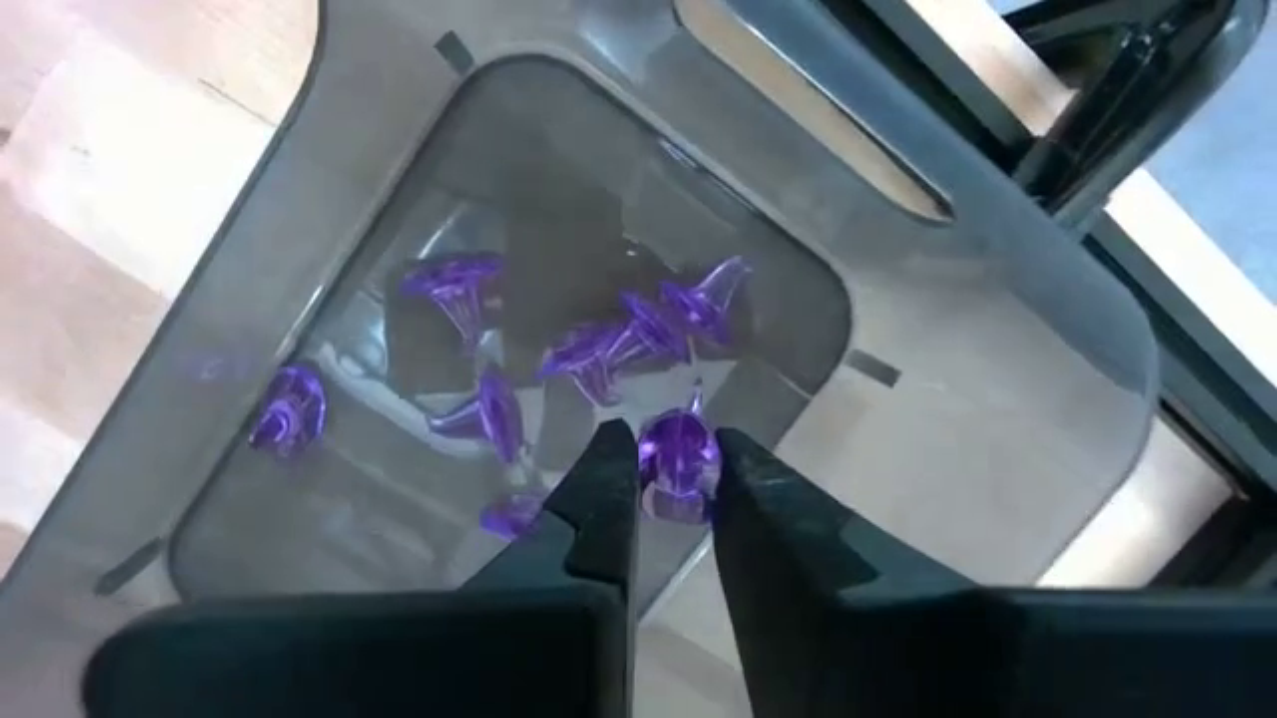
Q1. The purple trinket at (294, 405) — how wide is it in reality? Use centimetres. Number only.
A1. 1.6

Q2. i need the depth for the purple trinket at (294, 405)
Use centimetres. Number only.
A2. 16.3

